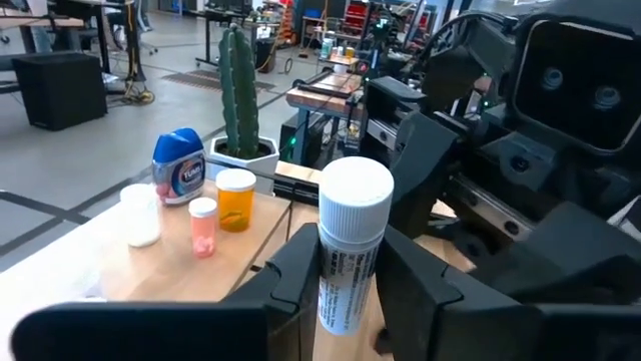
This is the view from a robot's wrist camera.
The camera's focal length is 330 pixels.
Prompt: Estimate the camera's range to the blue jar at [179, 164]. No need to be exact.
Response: 40 cm

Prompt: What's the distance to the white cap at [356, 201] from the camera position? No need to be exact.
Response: 8 cm

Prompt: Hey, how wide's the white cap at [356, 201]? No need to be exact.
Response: 2 cm

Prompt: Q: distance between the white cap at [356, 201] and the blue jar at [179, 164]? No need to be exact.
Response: 37 cm

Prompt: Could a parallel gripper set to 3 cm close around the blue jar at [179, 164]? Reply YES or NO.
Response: NO

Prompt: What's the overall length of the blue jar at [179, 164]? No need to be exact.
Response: 10 cm

